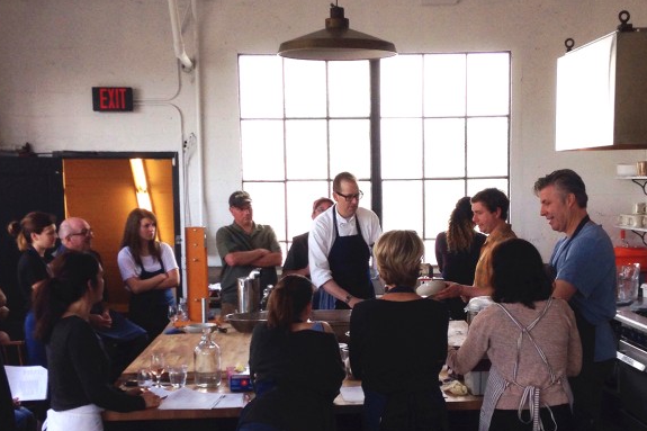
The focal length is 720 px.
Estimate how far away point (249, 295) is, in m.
3.840
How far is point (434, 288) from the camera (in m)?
3.412
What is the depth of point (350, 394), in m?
2.880
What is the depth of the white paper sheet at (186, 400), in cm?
288.3
